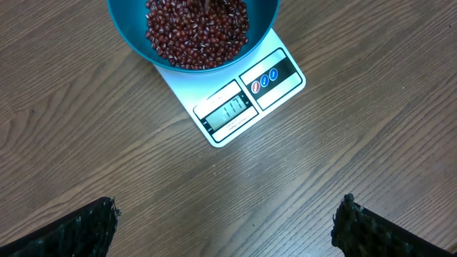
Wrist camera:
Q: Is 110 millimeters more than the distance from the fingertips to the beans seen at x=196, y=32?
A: no
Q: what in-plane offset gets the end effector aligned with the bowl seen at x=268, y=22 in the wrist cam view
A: right by 40 millimeters / up by 66 millimeters
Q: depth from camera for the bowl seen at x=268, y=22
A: 238 millimeters
